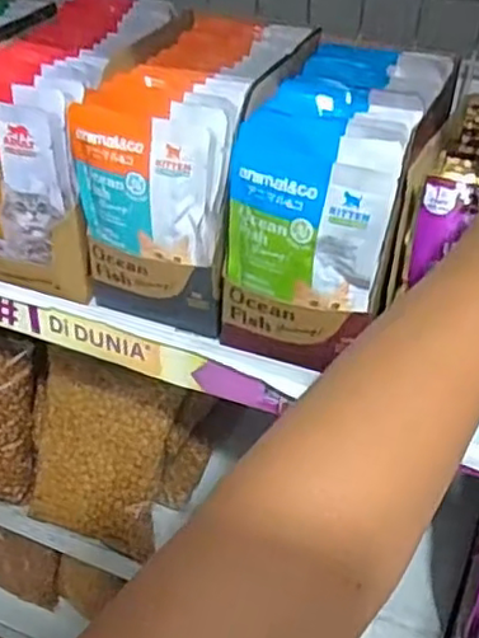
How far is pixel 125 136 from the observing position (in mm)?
481

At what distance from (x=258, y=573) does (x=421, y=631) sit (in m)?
0.53

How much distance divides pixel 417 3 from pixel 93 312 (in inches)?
16.74

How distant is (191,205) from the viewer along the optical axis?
1.540 ft

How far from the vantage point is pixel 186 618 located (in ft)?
0.64

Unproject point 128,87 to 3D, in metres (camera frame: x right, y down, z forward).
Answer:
(-0.074, -0.147, 0.514)

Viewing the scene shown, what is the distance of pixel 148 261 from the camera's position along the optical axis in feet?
1.64

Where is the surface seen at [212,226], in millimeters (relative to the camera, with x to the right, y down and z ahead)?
(-18, -54, 480)

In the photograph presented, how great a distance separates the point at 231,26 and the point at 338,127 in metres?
0.19

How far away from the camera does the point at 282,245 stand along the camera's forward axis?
439 mm

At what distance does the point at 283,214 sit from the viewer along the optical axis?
1.407 feet

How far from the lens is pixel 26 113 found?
467 mm

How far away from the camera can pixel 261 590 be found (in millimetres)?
207

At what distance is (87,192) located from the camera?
0.50m

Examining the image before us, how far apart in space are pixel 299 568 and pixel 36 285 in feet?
1.31

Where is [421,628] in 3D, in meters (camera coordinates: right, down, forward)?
(0.173, 0.295, 0.663)

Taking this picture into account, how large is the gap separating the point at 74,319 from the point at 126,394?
159 mm

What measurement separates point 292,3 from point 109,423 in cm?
44.5
